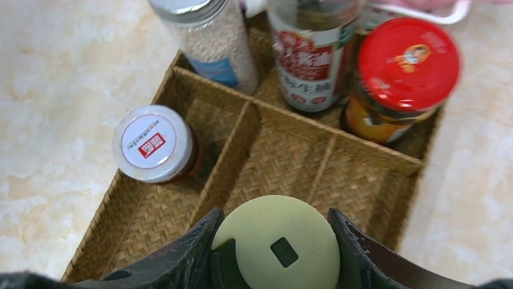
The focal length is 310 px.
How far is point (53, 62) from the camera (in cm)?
36.8
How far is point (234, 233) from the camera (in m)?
0.109
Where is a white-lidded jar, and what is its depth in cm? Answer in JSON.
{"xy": [160, 156], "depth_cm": 23.6}
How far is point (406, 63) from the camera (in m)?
0.196
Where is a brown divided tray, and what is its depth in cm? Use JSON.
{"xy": [288, 154], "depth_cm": 33.1}
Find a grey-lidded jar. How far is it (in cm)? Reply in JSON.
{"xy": [204, 23], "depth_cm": 21.0}
